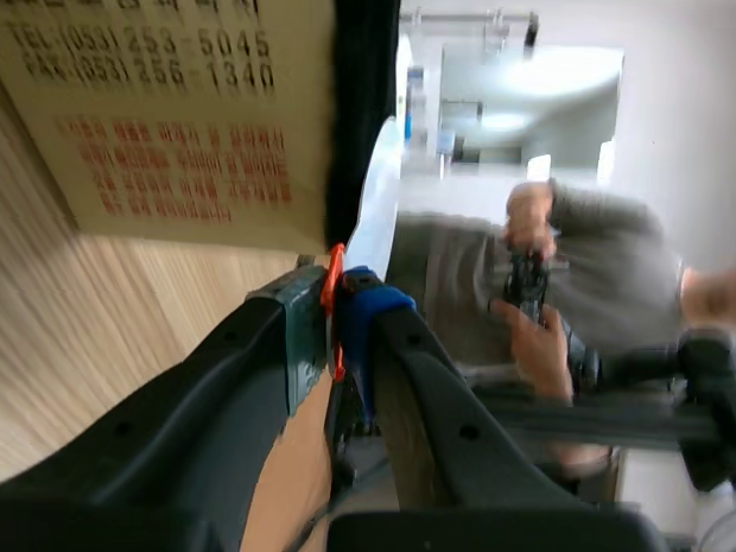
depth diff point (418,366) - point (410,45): -2.2 m.
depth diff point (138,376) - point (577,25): -1.9 m.
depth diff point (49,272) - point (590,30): -1.9 m.
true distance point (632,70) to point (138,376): 2.5 m.
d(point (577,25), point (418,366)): 2.5 m.
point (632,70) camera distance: 2.1 m.
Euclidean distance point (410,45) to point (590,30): 0.8 m.
